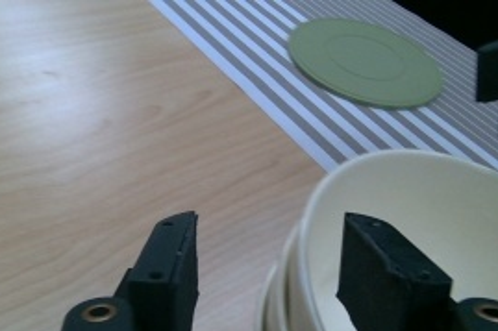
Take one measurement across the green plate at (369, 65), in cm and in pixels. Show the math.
Actual span: about 15.8 cm
Opposite edges: (289, 44), (442, 82)
Apparent span = sqrt((442 - 289)^2 + (82 - 44)^2) = 158 px
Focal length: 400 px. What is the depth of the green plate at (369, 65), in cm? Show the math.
Depth = focal length * actual span / apparent span = 400 * 15.8 / 158 = 40.0 cm
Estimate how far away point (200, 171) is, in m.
0.284
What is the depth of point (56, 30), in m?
0.367
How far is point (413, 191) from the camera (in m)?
0.152
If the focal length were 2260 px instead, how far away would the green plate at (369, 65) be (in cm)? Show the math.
Depth = focal length * actual span / apparent span = 2260 * 15.8 / 158 = 226.0 cm
